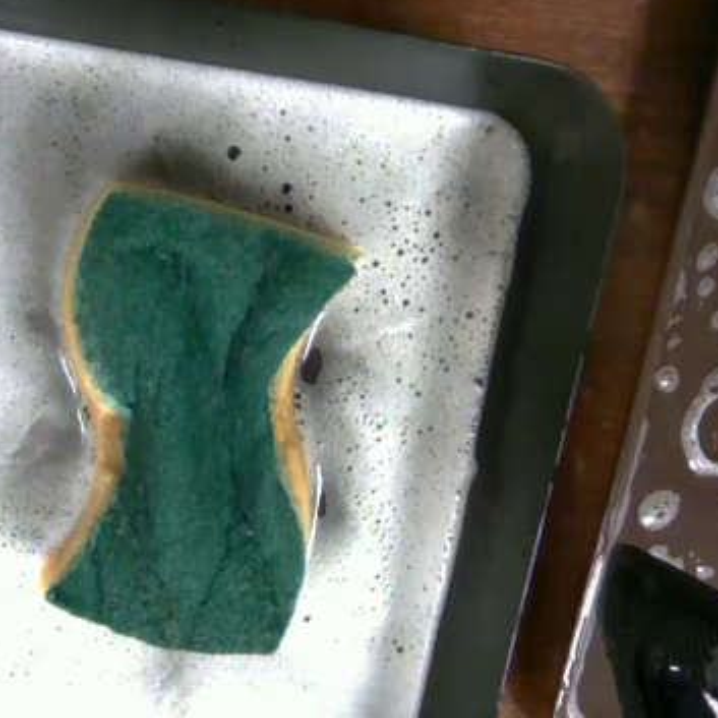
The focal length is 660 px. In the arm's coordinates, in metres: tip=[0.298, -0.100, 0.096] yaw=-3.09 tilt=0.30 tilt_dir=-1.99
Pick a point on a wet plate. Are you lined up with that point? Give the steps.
Wet plate: pixel (17, 118)
Going straight down, the gripper lands at: (237, 436)
Gap right in the picture ≈ -0.054 m
Gap up in the picture ≈ 0.077 m
Picture right, in the arm's axes = (cos(yaw), sin(yaw)) = (cos(-3.09), sin(-3.09)) = (-0.999, -0.052)
Picture up, in the arm's axes = (-sin(yaw), cos(yaw)) = (0.052, -0.999)
Move = gap right * picture right + gap up * picture up = -0.054 * (-0.999, -0.052) + 0.077 * (0.052, -0.999) = (0.058, -0.074) m
Goal = tip + move = (0.298, -0.100) + (0.058, -0.074) = (0.356, -0.174) m
Distance to move = sqrt(0.058^2 + (-0.074)^2) = 0.094 m
Lined up (within 0.02 m)? 0.094 >= 0.02, so no
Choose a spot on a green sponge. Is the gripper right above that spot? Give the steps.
Green sponge: pixel (202, 283)
Going straight down, the gripper lands at: (237, 436)
Gap right in the picture ≈ -0.008 m
Gap up in the picture ≈ 0.037 m
Picture right, in the arm's axes = (cos(yaw), sin(yaw)) = (cos(-3.09), sin(-3.09)) = (-0.999, -0.052)
Picture up, in the arm's axes = (-sin(yaw), cos(yaw)) = (0.052, -0.999)
Move = gap right * picture right + gap up * picture up = -0.008 * (-0.999, -0.052) + 0.037 * (0.052, -0.999) = (0.010, -0.037) m
Goal = tip + move = (0.298, -0.100) + (0.010, -0.037) = (0.308, -0.137) m
Distance to move = sqrt(0.010^2 + (-0.037)^2) = 0.038 m
Lined up (within 0.02 m)? 0.038 >= 0.02, so no
